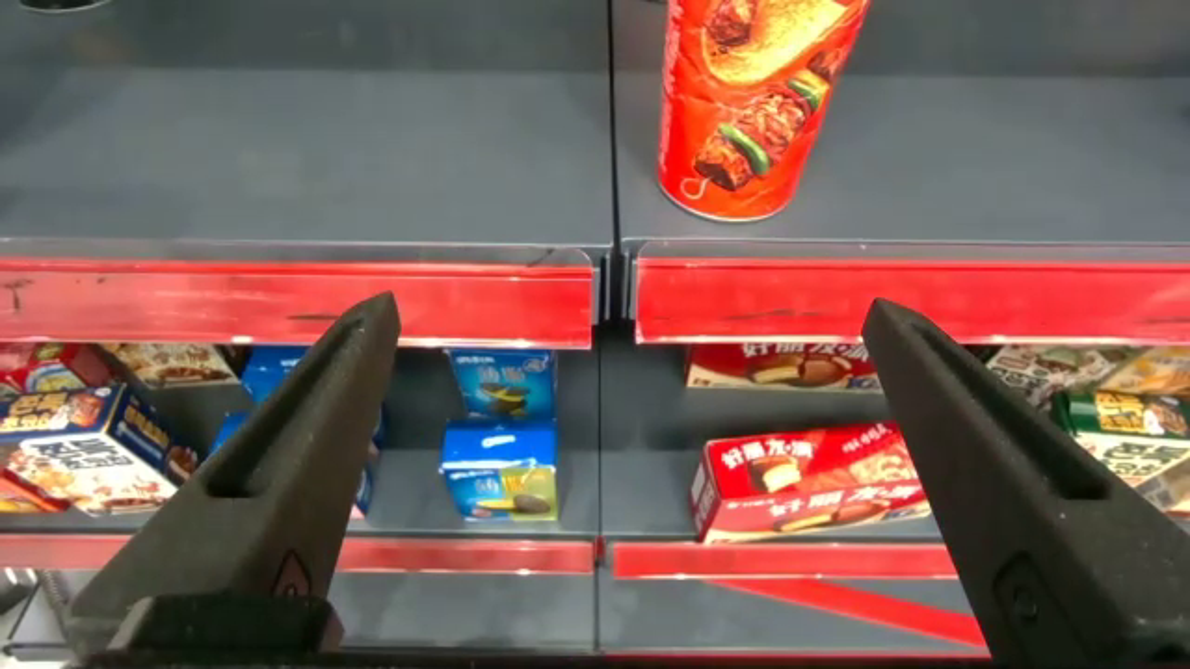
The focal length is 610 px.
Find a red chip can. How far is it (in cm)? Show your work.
Location: (755, 93)
Opposite edges: (663, 104), (825, 111)
Size in the image = sqrt((825 - 663)^2 + (111 - 104)^2) = 162 px
Actual size: about 6.2 cm
Distance from the camera = focal length * actual size / size in the image = 610 * 6.2 / 162 = 23.3 cm
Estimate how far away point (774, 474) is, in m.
0.507
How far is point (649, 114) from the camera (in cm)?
31.7
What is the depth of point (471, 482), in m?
0.499
